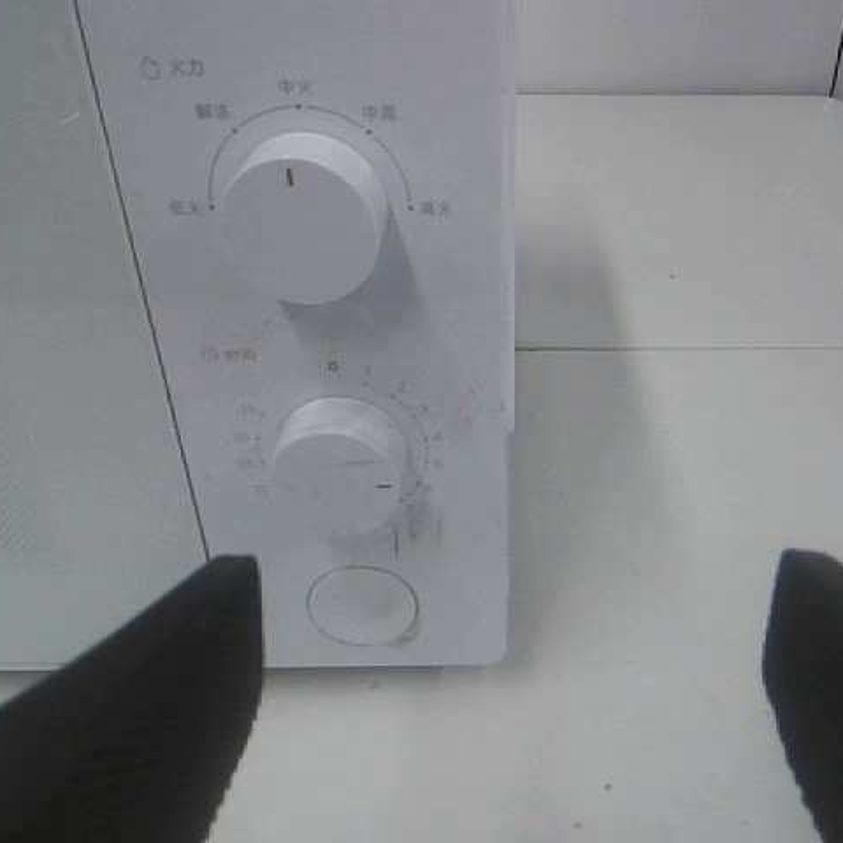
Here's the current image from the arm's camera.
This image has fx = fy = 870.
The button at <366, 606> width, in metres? 0.036 m
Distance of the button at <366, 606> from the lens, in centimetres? 29.0 cm
